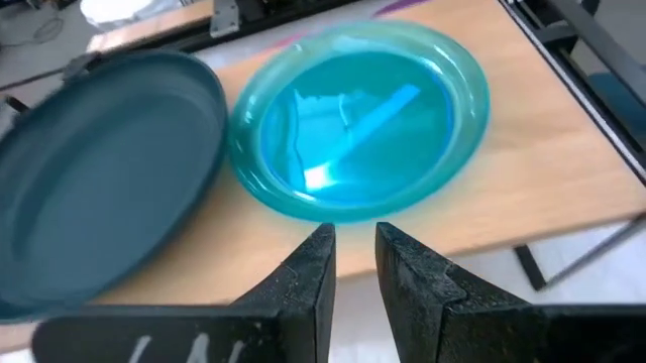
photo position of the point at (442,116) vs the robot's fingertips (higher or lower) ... Higher.
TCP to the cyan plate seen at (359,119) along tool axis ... 11.7 cm.
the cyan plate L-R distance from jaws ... Right: 1.1 cm.
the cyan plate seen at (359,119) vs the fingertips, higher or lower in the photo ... Higher.
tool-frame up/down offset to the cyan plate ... Up: 2.3 cm.
